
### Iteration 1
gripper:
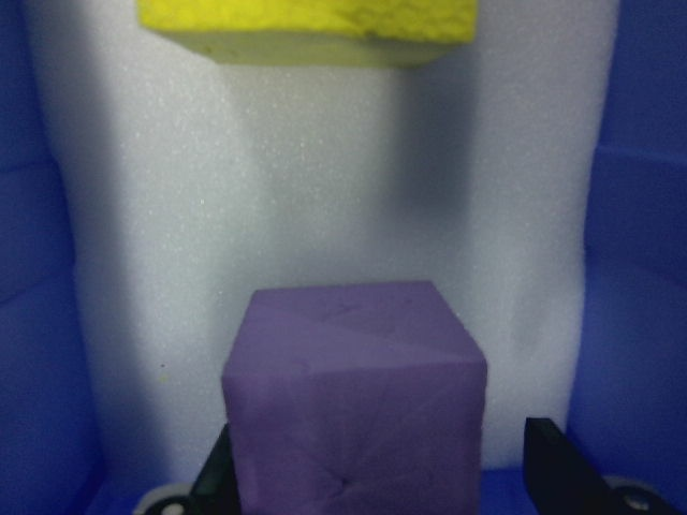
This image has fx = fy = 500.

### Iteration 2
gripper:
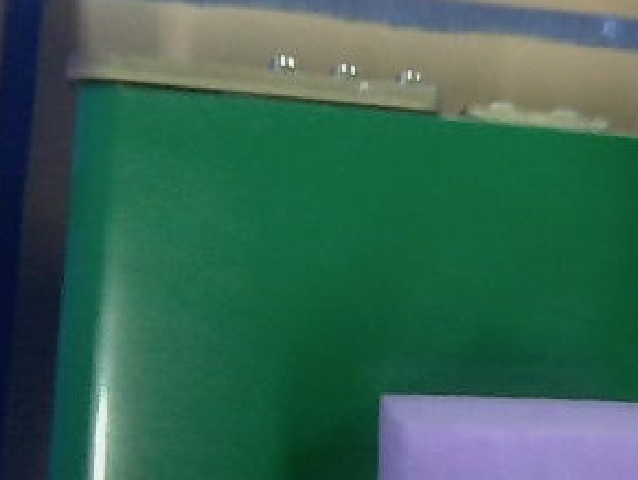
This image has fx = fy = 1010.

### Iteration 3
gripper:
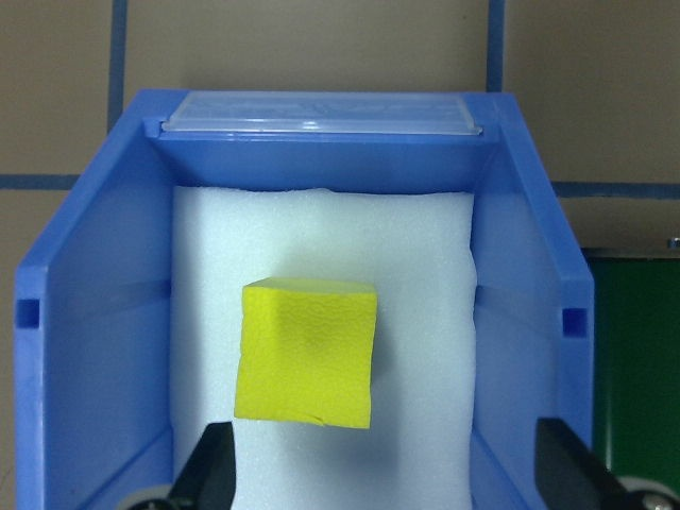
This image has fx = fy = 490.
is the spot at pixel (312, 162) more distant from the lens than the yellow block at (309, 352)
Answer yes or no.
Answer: Yes
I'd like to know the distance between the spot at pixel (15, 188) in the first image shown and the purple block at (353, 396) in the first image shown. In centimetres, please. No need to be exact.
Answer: They're about 11 centimetres apart.
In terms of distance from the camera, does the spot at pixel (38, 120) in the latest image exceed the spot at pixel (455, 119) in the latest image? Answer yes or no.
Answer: Yes
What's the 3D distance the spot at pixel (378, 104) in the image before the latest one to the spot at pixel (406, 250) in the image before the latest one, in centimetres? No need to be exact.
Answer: About 3 centimetres.
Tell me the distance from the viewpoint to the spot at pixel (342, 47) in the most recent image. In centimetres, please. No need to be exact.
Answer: That's 31 centimetres.
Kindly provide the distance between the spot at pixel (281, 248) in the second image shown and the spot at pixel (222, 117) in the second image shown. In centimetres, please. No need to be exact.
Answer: Around 3 centimetres.
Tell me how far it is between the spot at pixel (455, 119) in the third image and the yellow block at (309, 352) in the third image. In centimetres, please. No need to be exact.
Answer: They're about 13 centimetres apart.
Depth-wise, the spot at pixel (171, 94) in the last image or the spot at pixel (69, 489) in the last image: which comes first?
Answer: The spot at pixel (69, 489) in the last image is in front.
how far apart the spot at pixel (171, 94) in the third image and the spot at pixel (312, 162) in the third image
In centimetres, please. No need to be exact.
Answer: Around 8 centimetres, point to point.
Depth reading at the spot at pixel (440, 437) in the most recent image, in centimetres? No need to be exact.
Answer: Approximately 28 centimetres.
